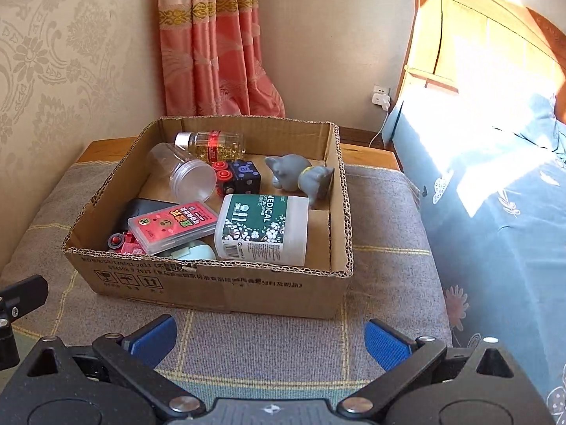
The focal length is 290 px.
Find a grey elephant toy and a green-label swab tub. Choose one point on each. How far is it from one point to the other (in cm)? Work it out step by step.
Grey elephant toy: pixel (301, 174), depth ≈ 32.1 cm
Green-label swab tub: pixel (262, 230), depth ≈ 25.9 cm
Difference in the image plane ≈ 7.9 cm
Depth difference = 32.1 - 25.9 = 6.2 cm
Total distance = √(difference in the image plane² + depth difference²) = √(7.9² + 6.2²) = 10.0 cm
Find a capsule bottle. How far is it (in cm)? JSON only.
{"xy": [213, 143], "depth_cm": 35.5}
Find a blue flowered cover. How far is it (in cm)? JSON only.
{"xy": [517, 237], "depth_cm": 49.8}
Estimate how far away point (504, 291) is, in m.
0.485
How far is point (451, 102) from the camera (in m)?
0.927
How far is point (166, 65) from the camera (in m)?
0.704
